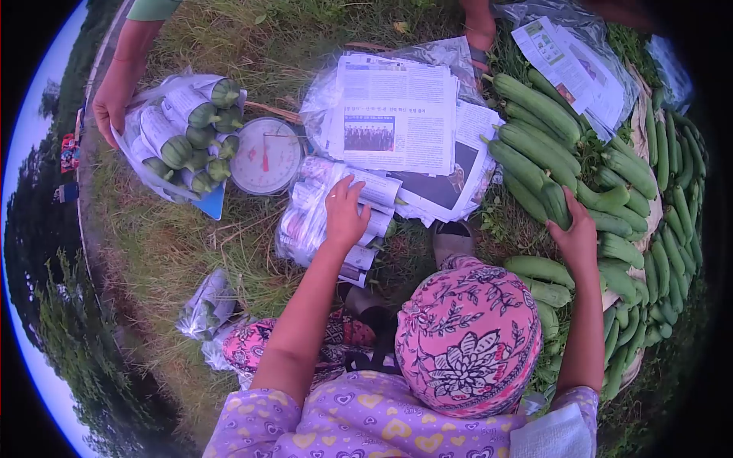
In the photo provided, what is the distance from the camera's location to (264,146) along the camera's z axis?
55.2 centimetres

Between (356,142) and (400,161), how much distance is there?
12.1 cm

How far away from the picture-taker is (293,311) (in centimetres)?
34.1

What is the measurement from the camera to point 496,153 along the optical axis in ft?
1.40

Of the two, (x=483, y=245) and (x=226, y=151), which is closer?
(x=226, y=151)

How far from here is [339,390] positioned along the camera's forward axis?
8.93 inches

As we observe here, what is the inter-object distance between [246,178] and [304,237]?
0.760 feet

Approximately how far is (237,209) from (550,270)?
0.92 metres

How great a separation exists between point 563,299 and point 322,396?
1.936 feet

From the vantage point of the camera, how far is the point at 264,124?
0.53 m

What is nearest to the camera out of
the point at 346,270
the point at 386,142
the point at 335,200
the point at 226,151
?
the point at 226,151

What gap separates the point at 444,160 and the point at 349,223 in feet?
0.88

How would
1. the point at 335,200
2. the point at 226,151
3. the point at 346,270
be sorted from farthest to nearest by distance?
the point at 346,270 → the point at 335,200 → the point at 226,151

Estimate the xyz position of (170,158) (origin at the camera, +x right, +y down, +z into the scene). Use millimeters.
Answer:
(-320, -119, 277)

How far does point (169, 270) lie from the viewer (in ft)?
2.58

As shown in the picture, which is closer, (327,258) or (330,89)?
(327,258)

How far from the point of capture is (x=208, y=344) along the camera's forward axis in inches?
27.17

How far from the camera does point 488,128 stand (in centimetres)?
44.6

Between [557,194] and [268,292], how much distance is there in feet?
2.37

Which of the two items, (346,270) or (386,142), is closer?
(386,142)

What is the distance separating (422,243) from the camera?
591 mm

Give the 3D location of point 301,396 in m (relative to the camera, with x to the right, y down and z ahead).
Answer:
(-0.086, 0.232, 0.260)

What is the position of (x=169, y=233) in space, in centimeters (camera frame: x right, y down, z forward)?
(-96.4, 1.8, 86.9)
